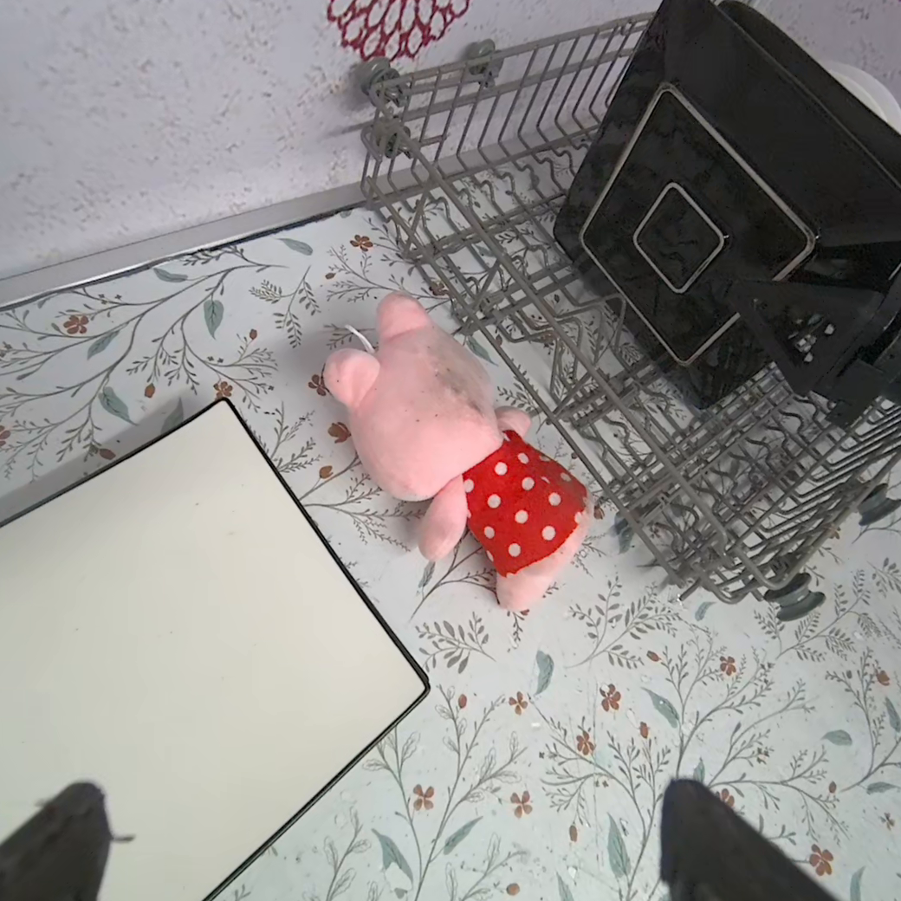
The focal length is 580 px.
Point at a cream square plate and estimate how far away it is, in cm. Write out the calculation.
Location: (141, 633)
Opposite edges: (40, 504), (260, 852)
Size in pixels = sqrt((260 - 40)**2 + (852 - 504)**2) = 412 px
Actual size ~ 21.2 cm
Depth = focal length * actual size / size in pixels = 580 * 21.2 / 412 = 29.8 cm
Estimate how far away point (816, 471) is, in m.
0.532
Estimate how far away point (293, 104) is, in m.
0.471
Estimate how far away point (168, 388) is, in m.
0.410
